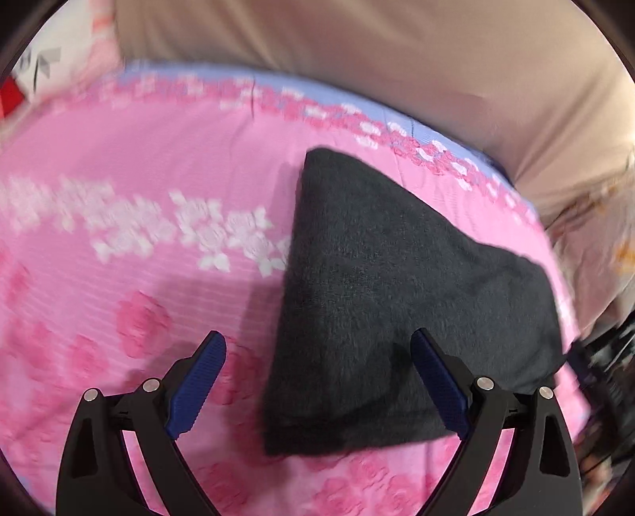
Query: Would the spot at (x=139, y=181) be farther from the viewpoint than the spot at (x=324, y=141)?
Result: No
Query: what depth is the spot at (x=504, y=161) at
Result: I'd say 18.1 inches.
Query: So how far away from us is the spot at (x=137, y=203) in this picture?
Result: The camera is 6.0 inches from the spot at (x=137, y=203).
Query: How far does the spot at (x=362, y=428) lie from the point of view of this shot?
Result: Depth: 4.4 inches.
